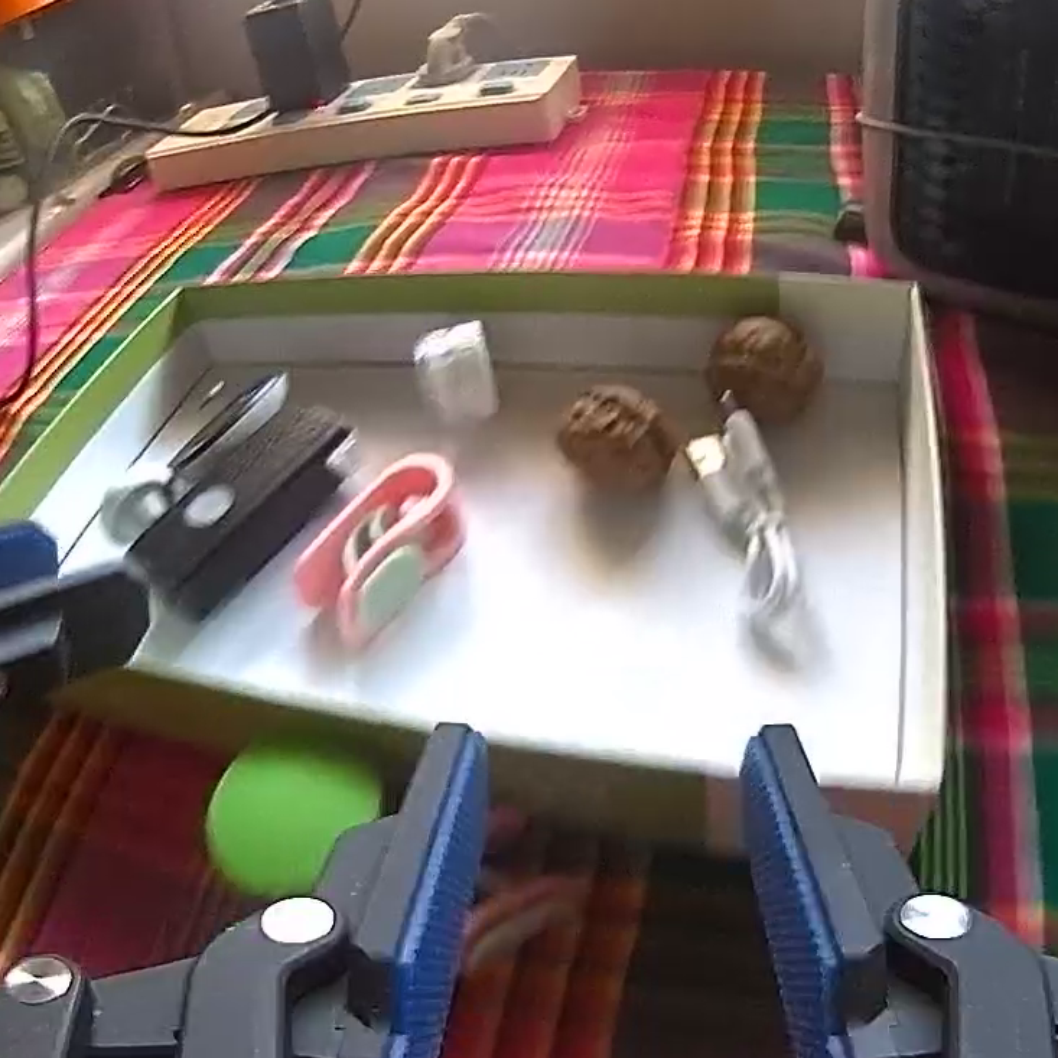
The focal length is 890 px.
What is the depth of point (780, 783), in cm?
10.4
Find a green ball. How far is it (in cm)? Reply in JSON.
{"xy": [292, 816], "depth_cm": 13.9}
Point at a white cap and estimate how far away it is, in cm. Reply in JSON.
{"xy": [458, 371], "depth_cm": 23.4}
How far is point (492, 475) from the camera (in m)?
0.235
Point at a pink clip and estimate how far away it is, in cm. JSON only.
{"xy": [383, 549], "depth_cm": 19.7}
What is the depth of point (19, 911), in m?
0.157
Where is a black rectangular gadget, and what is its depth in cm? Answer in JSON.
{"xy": [246, 505], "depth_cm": 20.6}
